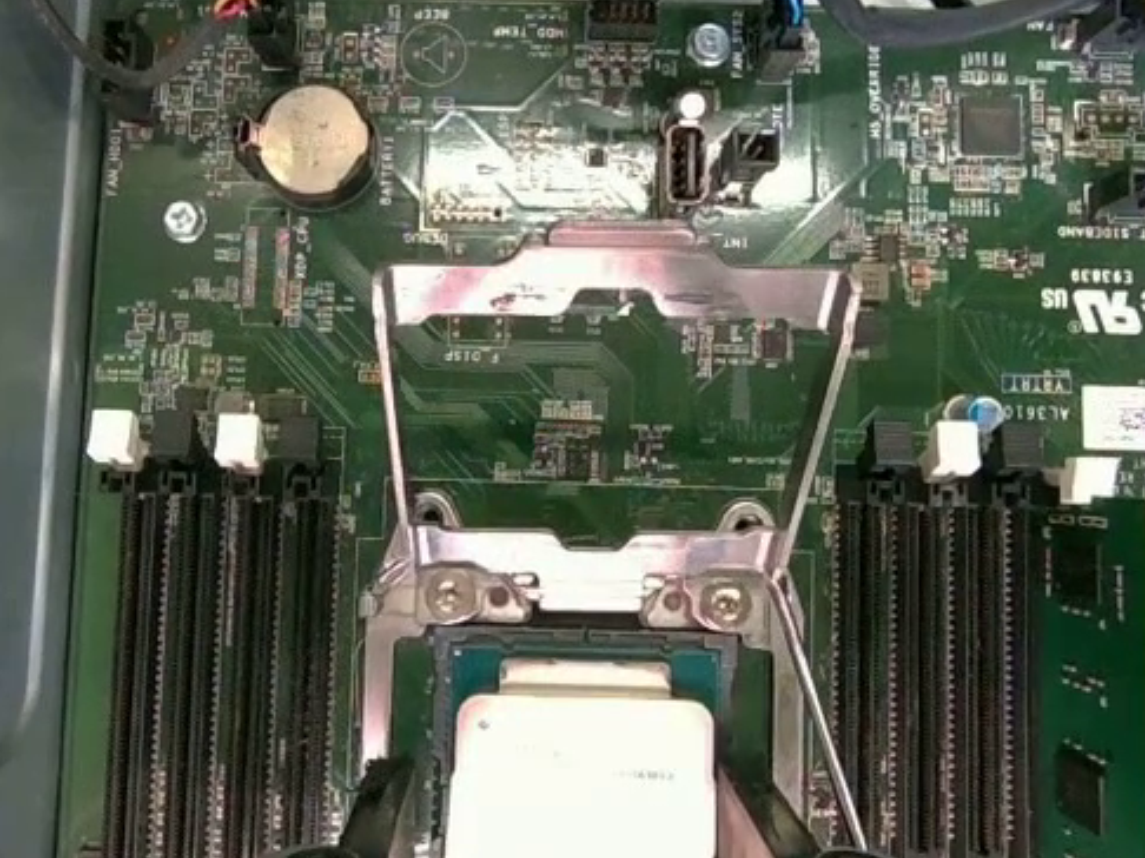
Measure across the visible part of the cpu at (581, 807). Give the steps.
Actual size ~ 4.4 cm
Edge pixels: (446, 807), (715, 807)
Size in pixels = 715 - 446 = 269 px
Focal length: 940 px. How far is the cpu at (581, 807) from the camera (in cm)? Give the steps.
Distance from the camera = focal length * actual size / size in pixels = 940 * 4.4 / 269 = 15.4 cm
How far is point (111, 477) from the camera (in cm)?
15.5
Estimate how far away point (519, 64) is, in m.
0.172
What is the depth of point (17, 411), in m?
0.150
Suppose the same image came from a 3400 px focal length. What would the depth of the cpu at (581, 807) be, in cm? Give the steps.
Distance from the camera = focal length * actual size / size in pixels = 3400 * 4.4 / 269 = 55.6 cm
